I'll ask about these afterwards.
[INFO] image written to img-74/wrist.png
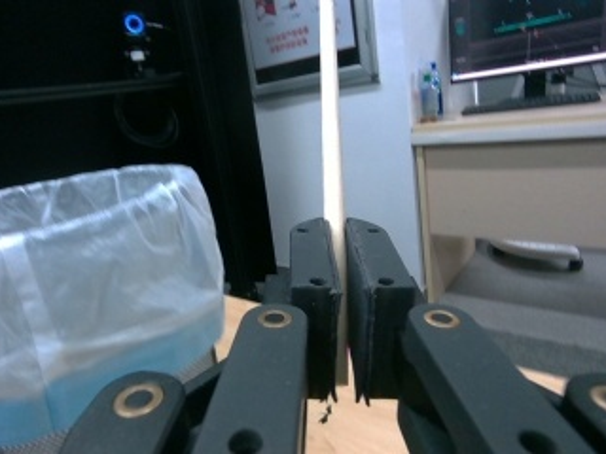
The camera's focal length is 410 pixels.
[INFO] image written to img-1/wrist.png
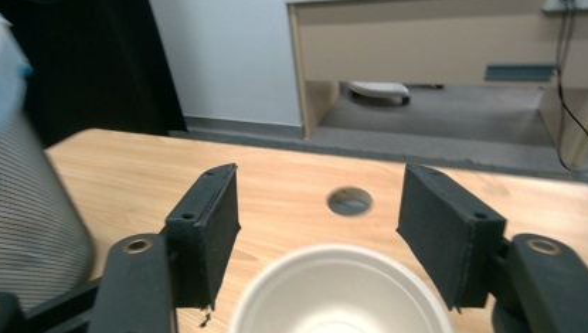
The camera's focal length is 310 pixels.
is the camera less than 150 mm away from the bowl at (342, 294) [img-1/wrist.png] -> No
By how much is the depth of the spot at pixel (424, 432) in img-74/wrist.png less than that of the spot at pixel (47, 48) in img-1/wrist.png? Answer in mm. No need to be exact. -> 1159 mm
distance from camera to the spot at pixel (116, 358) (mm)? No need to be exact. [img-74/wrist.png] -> 217 mm
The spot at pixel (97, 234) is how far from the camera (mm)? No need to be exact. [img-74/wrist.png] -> 217 mm
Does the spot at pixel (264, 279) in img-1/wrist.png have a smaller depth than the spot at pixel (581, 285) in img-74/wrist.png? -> Yes
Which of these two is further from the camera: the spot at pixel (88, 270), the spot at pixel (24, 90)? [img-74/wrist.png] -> The spot at pixel (24, 90)
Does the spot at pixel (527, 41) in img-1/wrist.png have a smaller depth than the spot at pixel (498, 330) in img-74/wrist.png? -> Yes
